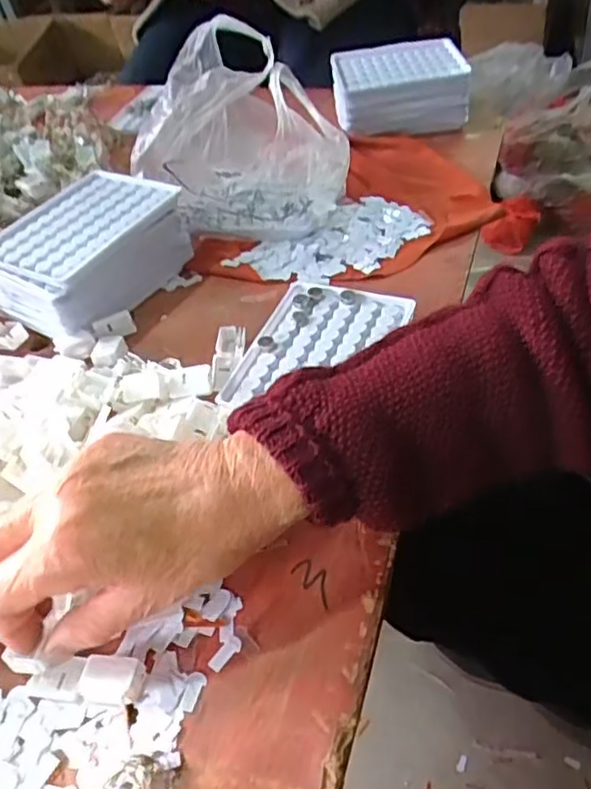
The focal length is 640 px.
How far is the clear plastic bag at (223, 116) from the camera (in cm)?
55.9
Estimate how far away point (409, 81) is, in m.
0.645
